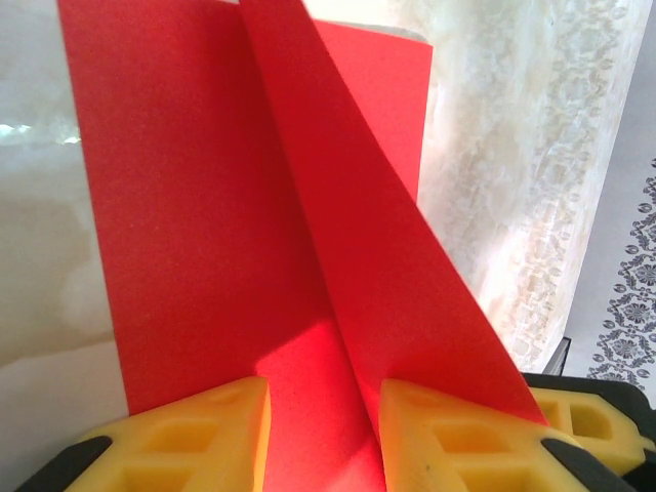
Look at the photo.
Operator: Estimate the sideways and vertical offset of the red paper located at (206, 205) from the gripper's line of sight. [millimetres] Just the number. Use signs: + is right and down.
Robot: -21, -48
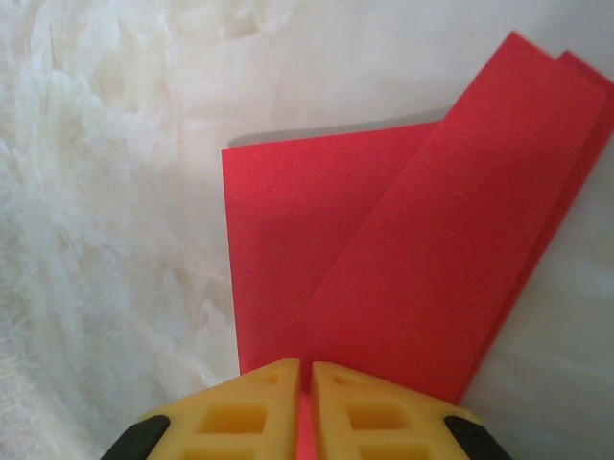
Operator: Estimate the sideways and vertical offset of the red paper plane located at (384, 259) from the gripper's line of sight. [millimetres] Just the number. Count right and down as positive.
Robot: 15, -35
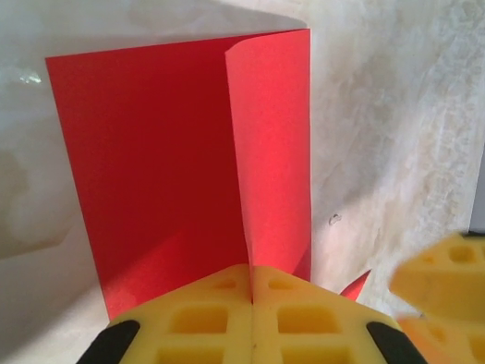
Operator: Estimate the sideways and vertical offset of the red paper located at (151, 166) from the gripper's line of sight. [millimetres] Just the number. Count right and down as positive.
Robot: -27, -26
